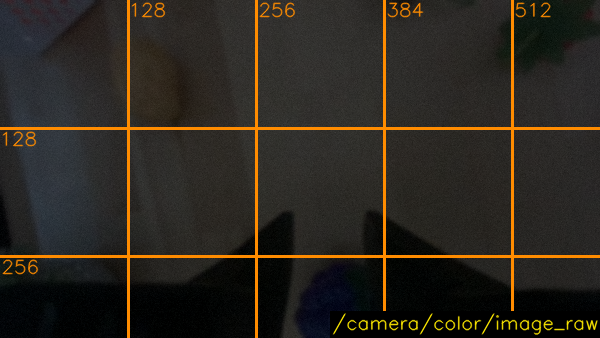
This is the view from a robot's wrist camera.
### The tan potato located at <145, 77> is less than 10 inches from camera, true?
yep

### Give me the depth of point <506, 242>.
6.8 inches

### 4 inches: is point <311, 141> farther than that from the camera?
yep

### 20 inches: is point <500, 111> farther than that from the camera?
nope

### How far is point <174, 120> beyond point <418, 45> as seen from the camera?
1.6 inches

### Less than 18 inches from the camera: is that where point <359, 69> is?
yep

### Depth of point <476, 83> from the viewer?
6.8 inches

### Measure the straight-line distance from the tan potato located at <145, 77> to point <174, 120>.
1.4 inches

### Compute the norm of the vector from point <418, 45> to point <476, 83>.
1.6 inches

